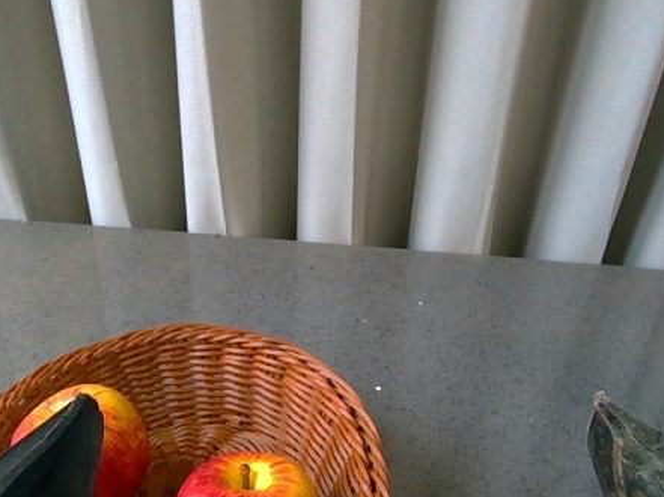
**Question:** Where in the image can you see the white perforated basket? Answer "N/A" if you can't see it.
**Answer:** N/A

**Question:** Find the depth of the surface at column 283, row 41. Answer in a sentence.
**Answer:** The depth of the surface at column 283, row 41 is 60.6 cm.

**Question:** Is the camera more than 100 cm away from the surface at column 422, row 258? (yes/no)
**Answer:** No

